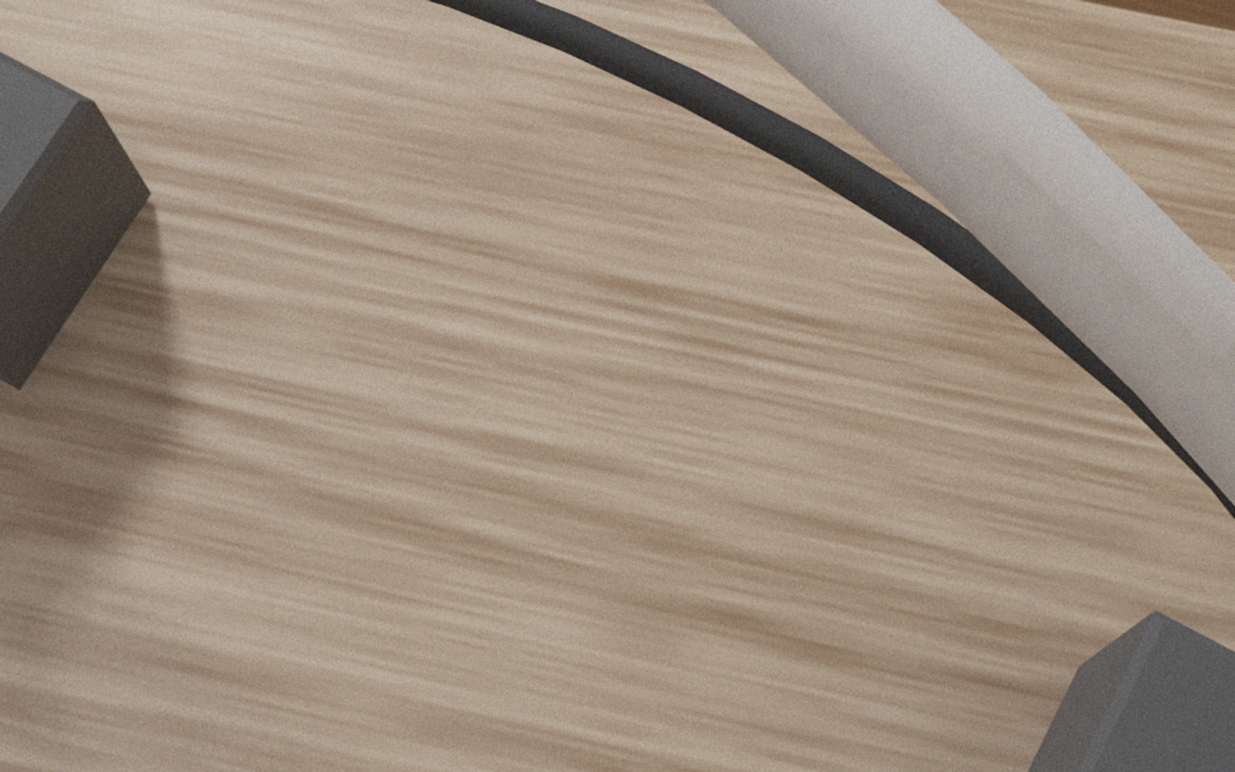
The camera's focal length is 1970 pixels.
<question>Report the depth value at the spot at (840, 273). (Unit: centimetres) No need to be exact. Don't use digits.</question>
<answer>Forty-four centimetres</answer>
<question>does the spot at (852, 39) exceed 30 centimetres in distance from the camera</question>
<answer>No</answer>
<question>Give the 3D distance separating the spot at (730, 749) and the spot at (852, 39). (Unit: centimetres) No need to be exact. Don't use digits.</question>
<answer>Twenty-seven centimetres</answer>
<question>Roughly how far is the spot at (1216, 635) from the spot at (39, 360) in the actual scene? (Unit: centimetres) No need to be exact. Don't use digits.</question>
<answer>Twenty-six centimetres</answer>
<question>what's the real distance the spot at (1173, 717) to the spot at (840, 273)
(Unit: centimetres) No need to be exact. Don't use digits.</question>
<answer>Fourteen centimetres</answer>
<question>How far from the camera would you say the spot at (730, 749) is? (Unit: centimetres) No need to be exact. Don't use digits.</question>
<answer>Forty-one centimetres</answer>
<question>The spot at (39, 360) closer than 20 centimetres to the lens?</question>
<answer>No</answer>
